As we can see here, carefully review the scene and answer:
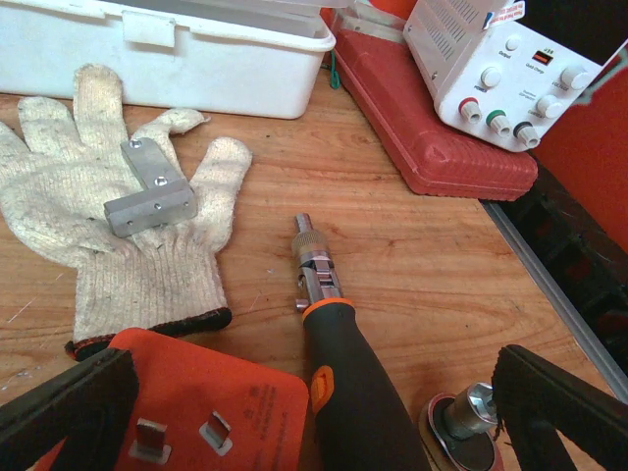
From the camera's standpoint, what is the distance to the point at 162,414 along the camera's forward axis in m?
0.098

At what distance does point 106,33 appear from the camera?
24.4 cm

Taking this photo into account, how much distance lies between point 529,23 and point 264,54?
0.178m

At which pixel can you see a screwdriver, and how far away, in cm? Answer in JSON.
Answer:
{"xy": [348, 383], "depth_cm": 14.5}

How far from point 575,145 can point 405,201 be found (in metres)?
0.179

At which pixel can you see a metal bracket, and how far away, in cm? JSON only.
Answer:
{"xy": [147, 191], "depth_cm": 20.5}

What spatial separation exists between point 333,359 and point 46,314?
5.05 inches

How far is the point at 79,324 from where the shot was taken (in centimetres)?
16.3

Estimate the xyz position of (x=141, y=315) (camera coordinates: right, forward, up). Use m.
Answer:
(-0.076, 0.170, -0.037)

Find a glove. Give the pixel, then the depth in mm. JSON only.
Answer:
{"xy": [80, 201], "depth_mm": 211}

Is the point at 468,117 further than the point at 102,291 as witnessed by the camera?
Yes

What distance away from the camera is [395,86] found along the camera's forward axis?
1.098 feet

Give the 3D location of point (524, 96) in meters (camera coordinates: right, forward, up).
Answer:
(0.155, 0.273, 0.099)

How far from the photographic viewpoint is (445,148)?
282 millimetres

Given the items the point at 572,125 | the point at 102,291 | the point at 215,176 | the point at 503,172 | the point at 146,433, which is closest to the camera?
the point at 146,433

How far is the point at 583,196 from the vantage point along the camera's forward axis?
33.0 cm

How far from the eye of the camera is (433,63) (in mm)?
320

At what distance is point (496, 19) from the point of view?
244 mm

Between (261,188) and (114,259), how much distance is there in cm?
10.8

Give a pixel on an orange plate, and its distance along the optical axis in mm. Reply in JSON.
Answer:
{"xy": [196, 412], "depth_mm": 101}

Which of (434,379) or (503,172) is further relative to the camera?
(503,172)
